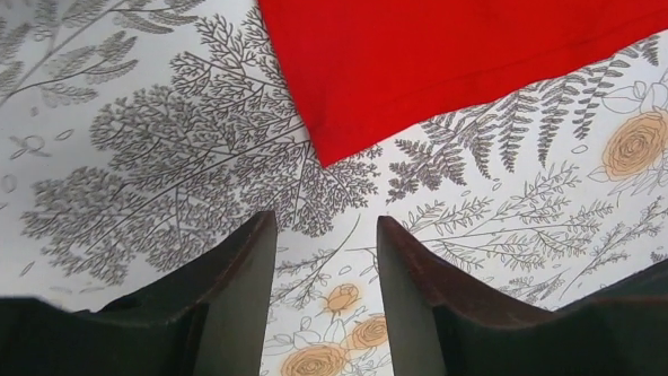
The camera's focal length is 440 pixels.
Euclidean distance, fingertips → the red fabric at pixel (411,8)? around 8.4 centimeters
